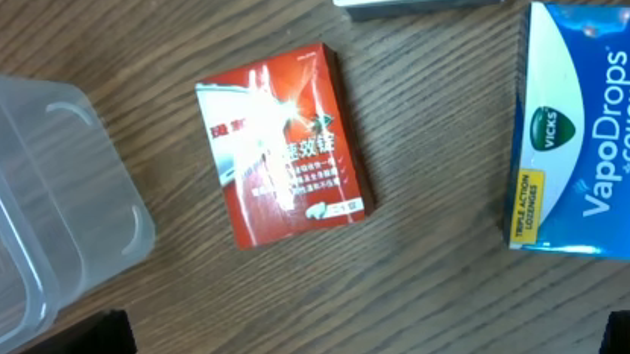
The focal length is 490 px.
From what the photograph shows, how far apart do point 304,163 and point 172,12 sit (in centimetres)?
12.1

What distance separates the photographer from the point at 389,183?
26.1 cm

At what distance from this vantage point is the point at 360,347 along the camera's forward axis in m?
0.28

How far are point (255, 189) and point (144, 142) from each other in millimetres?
89

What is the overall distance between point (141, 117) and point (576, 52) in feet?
0.76

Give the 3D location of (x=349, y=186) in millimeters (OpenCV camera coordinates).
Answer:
(17, 4, 233)

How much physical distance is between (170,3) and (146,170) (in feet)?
0.32

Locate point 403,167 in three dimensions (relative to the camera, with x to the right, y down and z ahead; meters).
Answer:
(0.047, -0.005, 0.258)

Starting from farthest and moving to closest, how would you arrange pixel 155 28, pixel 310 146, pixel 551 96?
1. pixel 155 28
2. pixel 310 146
3. pixel 551 96

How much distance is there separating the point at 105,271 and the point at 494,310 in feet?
0.64

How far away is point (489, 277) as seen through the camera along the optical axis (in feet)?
0.83

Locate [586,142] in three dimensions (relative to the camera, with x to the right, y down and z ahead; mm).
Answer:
(120, -15, 206)

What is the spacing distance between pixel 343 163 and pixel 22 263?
136mm

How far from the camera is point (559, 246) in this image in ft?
0.70

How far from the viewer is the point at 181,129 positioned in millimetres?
288

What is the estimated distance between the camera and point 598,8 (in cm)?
20.0

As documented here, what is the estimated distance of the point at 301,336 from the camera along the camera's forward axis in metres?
0.28

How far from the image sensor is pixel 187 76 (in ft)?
0.93

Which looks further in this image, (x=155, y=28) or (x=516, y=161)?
(x=155, y=28)

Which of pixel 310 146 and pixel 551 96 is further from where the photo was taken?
pixel 310 146

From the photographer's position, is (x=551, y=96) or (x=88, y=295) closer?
(x=551, y=96)

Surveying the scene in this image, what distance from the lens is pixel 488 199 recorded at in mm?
248

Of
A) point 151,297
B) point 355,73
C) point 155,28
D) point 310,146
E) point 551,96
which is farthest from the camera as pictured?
point 151,297
